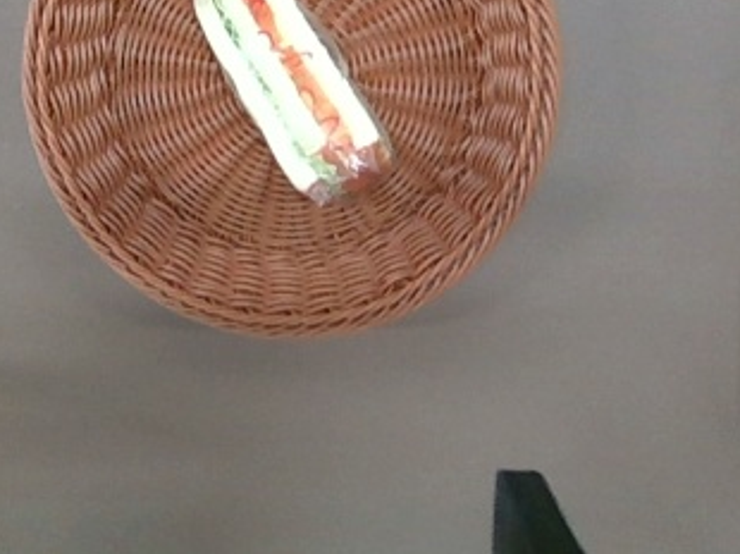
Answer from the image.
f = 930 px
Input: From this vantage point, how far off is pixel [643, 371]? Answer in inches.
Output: Approximately 24.1 inches.
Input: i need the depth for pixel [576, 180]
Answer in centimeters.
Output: Approximately 57.4 centimeters.
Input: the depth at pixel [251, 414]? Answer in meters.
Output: Approximately 0.613 meters.
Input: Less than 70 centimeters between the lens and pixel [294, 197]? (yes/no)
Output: Yes.
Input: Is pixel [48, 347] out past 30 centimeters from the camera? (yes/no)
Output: Yes.
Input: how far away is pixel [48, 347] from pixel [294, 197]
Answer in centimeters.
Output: Approximately 19.2 centimeters.
